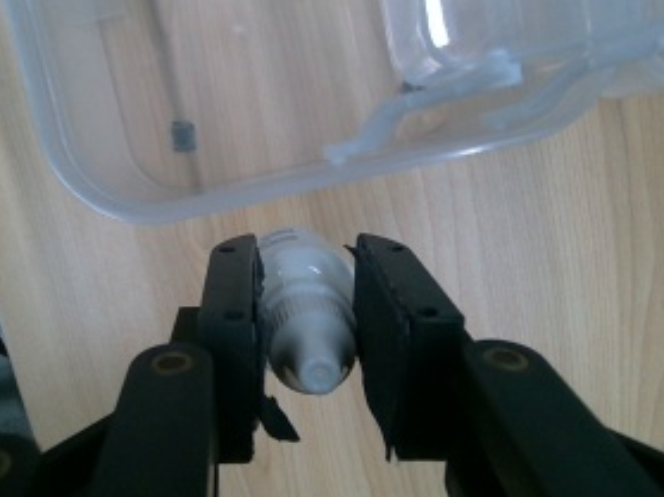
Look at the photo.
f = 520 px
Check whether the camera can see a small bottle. yep
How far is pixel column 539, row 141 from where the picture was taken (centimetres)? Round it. 29 centimetres
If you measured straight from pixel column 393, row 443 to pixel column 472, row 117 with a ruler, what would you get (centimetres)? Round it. 23 centimetres
